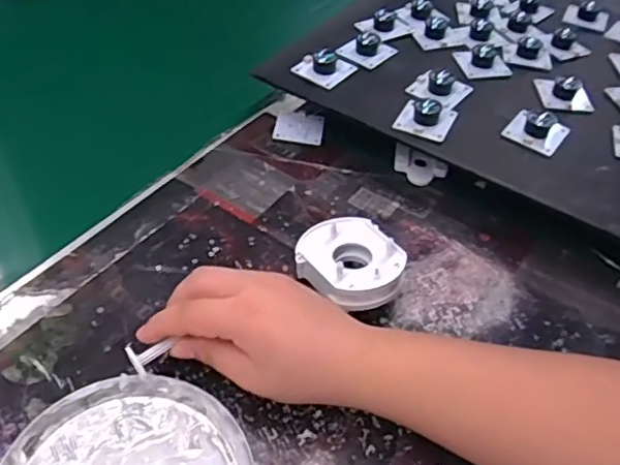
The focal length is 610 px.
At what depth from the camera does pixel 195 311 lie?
0.328m

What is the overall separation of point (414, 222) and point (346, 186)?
64 millimetres

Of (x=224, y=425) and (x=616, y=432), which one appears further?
(x=224, y=425)

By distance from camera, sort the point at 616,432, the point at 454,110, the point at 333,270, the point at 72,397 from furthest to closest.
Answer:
1. the point at 454,110
2. the point at 333,270
3. the point at 72,397
4. the point at 616,432

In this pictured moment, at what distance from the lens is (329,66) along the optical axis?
20.91 inches

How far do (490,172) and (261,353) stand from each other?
235 mm

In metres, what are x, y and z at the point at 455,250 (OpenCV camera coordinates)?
(0.107, 0.013, 0.451)

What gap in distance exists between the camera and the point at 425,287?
0.426 meters

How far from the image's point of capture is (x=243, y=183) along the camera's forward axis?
19.28 inches

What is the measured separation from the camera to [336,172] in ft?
1.662

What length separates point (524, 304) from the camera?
1.380 feet

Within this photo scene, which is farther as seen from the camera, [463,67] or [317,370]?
[463,67]

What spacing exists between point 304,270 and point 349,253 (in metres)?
0.034

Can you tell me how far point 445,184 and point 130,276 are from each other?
0.261m

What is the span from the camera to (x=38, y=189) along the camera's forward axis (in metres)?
0.930

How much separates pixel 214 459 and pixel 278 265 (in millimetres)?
146

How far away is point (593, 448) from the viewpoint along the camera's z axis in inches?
11.35

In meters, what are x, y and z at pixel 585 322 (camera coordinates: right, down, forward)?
(0.186, 0.061, 0.411)

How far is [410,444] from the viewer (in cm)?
34.3

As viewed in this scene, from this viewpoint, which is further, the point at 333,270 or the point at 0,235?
the point at 0,235

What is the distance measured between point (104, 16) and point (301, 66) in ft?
1.131

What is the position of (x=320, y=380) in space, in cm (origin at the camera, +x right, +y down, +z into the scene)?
(0.6, 7.8, 32.2)

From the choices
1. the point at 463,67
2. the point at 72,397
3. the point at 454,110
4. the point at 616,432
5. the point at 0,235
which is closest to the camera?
the point at 616,432
